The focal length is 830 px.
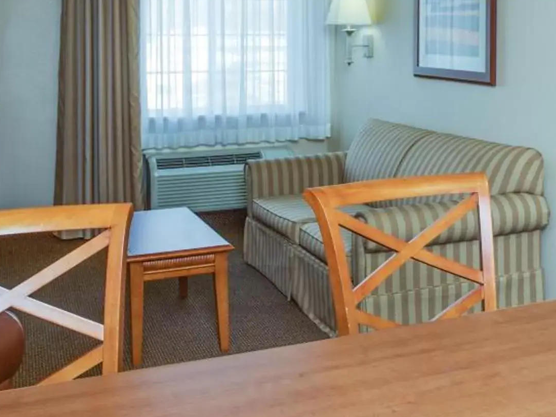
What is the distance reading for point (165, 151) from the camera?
5819mm

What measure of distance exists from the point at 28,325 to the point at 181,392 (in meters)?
3.09

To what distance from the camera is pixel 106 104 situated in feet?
18.1

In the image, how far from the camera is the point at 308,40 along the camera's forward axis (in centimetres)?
595

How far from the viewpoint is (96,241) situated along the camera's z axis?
1474 mm

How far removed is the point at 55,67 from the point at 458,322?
16.0 feet

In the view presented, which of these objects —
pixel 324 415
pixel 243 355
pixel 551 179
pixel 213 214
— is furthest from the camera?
pixel 213 214

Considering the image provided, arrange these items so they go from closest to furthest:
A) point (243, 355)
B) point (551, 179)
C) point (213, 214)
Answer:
point (243, 355), point (551, 179), point (213, 214)

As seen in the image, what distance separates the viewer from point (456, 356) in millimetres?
1185

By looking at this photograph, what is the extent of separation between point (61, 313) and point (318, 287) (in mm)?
2278

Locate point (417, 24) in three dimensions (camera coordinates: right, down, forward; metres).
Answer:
(0.81, -1.07, 4.66)

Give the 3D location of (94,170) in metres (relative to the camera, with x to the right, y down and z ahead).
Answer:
(-1.15, -0.26, 5.60)

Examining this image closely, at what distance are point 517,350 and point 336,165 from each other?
12.4ft

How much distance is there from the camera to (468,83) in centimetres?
418

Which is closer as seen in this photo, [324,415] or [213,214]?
[324,415]

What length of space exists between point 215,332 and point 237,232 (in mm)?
1832

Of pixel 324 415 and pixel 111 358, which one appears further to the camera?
pixel 111 358

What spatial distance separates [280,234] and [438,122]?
3.71ft

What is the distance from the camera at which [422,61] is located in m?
4.66

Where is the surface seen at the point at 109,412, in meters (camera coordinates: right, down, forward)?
(-0.19, 0.24, 1.07)

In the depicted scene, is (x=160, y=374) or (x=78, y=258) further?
(x=78, y=258)

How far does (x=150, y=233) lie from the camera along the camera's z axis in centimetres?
365

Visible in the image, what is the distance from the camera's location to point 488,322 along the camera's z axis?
132cm
